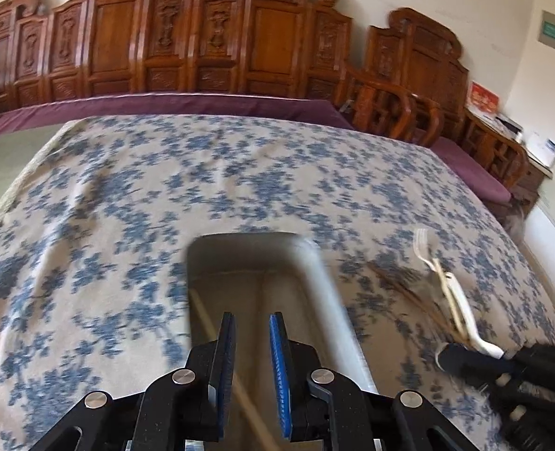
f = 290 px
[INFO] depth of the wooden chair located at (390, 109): 90 cm
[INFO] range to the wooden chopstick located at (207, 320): 24 cm
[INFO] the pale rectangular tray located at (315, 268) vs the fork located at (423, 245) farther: the fork
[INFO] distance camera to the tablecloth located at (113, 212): 32 cm
